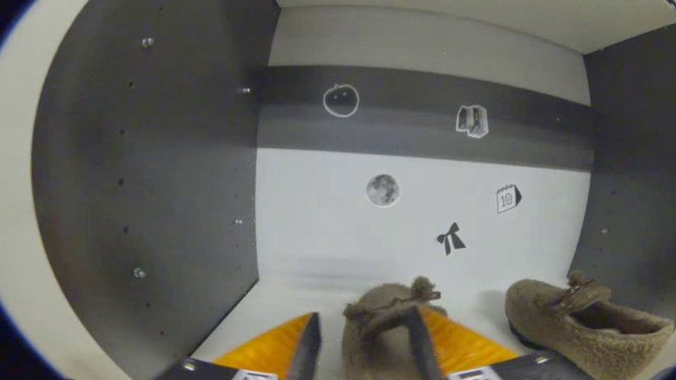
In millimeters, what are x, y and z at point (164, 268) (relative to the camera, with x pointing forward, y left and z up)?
(172, 139, -72)

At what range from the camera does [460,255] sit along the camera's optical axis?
34.3cm

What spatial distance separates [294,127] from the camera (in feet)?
1.12

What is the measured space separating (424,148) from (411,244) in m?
0.15

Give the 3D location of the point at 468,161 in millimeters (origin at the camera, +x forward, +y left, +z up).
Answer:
(322, -172, 42)

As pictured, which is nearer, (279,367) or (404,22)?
(279,367)

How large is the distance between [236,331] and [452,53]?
0.48m

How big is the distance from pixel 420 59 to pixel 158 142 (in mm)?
325

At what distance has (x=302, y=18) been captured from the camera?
1.030 ft

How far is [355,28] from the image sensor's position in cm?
31.0

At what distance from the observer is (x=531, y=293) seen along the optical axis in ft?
0.68

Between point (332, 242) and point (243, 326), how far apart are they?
17.5 cm

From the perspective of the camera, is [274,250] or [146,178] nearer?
[146,178]

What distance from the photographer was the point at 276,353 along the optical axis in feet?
0.32

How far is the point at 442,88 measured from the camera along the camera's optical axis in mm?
310

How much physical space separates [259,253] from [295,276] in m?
0.07

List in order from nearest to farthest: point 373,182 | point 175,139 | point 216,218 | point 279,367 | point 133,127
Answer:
point 279,367 → point 133,127 → point 175,139 → point 216,218 → point 373,182

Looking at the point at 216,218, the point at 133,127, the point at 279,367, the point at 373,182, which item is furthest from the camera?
the point at 373,182

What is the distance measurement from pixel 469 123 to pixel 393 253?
0.744 ft

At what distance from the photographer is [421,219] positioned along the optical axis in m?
0.34

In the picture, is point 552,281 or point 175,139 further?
point 552,281

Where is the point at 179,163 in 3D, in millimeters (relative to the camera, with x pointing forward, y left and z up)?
(189, 129, 23)

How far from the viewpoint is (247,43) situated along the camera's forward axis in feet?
0.84
